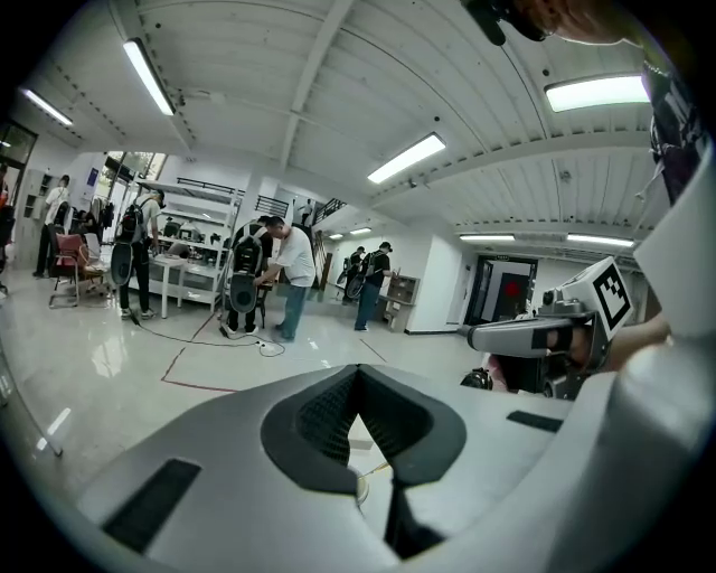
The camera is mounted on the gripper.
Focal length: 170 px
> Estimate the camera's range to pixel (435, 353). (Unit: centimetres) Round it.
294
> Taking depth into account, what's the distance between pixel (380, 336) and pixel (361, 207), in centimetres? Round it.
287
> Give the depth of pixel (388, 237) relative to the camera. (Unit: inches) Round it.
188
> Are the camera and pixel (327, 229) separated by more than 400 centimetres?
Yep
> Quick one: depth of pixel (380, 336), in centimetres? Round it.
327
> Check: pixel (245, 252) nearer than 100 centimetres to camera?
Nope
